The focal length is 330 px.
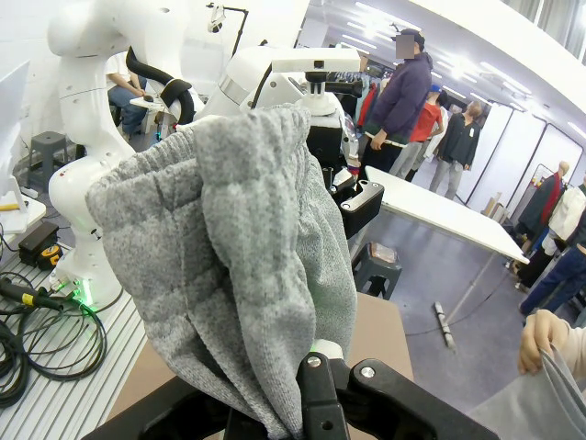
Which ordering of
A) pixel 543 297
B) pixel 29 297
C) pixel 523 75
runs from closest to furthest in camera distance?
pixel 29 297
pixel 543 297
pixel 523 75

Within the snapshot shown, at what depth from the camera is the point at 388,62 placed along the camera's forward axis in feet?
19.45

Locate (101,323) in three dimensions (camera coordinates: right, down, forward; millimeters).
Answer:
(-465, 248, 690)

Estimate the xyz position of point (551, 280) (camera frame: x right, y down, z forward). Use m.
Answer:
(2.444, 0.550, 2.442)

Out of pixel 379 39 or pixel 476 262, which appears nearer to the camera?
pixel 476 262

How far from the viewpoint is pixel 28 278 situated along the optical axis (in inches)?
27.79

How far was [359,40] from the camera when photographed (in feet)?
19.82

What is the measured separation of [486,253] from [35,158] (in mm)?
5146

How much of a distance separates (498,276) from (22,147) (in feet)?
16.29

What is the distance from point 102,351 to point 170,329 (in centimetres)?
74.2

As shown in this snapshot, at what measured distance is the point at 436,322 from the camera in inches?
91.08

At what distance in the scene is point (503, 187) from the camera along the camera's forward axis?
4.59 metres

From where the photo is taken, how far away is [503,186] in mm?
4595

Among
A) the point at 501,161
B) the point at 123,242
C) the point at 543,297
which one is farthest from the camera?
the point at 501,161

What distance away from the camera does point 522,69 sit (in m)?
3.27

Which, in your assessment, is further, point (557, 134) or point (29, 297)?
point (557, 134)

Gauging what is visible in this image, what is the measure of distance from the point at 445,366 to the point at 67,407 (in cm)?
214.8

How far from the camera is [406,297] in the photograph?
8.253ft

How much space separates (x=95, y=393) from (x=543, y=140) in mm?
5667

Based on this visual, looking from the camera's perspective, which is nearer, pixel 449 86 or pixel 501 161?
pixel 501 161

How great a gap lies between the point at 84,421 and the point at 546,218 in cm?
427.1

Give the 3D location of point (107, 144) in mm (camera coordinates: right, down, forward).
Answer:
(-394, -163, 626)

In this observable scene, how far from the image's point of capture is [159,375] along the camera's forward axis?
1.670 feet
